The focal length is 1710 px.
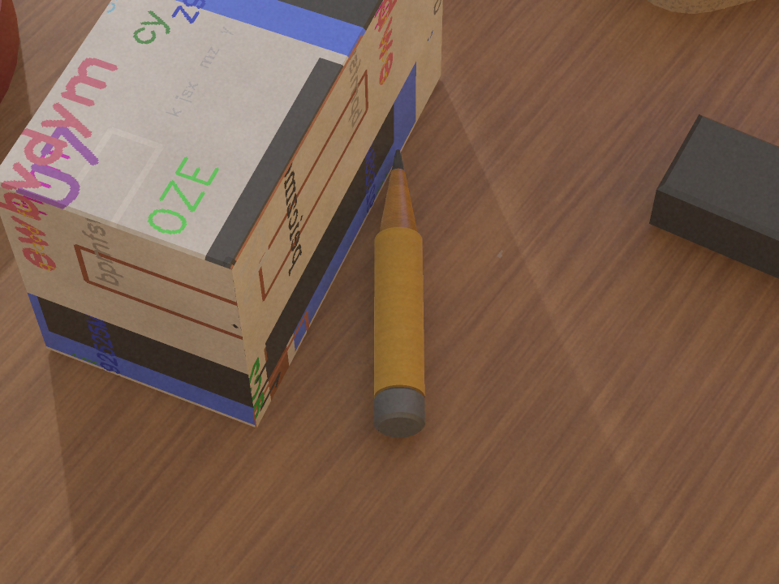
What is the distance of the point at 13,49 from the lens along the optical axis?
0.506m

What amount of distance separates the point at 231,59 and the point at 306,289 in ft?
0.218

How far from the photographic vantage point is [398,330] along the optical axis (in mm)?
445

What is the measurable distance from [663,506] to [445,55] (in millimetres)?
157

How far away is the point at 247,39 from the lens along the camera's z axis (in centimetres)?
41.5

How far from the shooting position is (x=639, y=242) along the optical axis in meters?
0.475

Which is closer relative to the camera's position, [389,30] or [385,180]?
[389,30]

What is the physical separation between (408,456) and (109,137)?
113 mm

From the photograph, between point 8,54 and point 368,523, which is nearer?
point 368,523

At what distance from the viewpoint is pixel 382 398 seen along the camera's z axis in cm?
43.6

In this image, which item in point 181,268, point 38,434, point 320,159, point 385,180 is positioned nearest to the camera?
point 181,268

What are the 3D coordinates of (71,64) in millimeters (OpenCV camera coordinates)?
(-76, -55, 411)

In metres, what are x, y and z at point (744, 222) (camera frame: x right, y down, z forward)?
(0.095, -0.018, 0.456)

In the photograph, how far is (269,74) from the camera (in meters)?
0.409

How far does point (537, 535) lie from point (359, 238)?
0.331 feet

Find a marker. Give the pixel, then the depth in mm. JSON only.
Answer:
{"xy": [398, 315], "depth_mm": 447}

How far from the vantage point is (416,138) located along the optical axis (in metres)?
0.495

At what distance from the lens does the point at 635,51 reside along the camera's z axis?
511 millimetres
